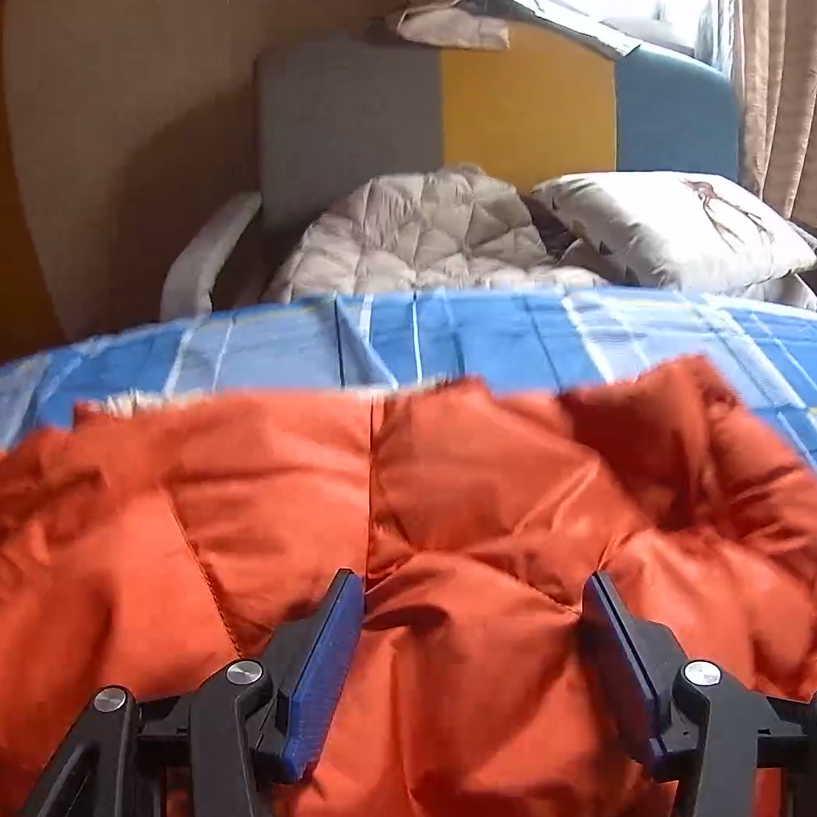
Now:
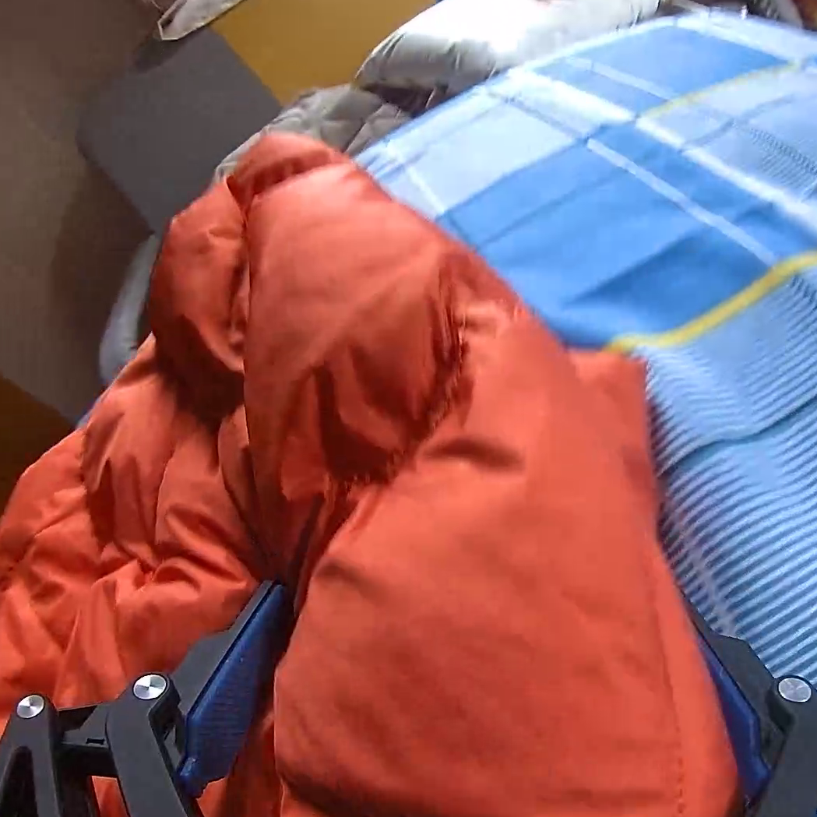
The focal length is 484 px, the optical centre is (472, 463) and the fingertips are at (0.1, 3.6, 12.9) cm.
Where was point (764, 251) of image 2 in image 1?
out of view
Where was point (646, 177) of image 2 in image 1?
[816, 467]
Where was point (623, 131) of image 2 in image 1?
[800, 417]
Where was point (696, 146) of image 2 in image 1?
out of view
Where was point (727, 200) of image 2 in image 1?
out of view
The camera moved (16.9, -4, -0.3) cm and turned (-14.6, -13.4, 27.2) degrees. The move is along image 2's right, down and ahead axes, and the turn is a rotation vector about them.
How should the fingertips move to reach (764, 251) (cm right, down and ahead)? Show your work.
In image 1: out of view, so can't triangulate
Estimated depth ≈ 15.0 cm
Right of the camera ≈ 11.4 cm
Down from the camera ≈ -8.3 cm
Offset = (right, down, depth) - fingertips = (11.4, -8.3, 15.0) - (0.1, 3.6, 12.9) = (11.3, -11.9, 2.1) cm
If I closed now, would that point be between the fingertips? no
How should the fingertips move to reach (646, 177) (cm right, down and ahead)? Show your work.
In image 1: (816, 467)
Lens distortion: too large to triangulate
Estimated depth ≈ 19.5 cm
Right of the camera ≈ 8.5 cm
Down from the camera ≈ -14.0 cm
Offset = (right, down, depth) - fingertips = (8.5, -14.0, 19.5) - (0.1, 3.6, 12.9) = (8.4, -17.6, 6.6) cm
If I closed now, would that point be between the fingertips? no
